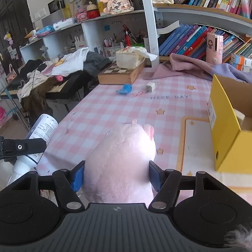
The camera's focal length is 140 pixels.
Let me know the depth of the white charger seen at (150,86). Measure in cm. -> 48.9 cm from the camera.
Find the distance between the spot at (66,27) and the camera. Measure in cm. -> 72.9 cm from the camera.
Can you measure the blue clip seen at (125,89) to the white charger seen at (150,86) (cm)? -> ~9.0 cm
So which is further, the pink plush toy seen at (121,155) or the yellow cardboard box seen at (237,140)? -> Probably the yellow cardboard box.
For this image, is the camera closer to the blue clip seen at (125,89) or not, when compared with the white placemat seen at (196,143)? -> nope
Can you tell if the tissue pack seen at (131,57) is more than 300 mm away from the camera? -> yep
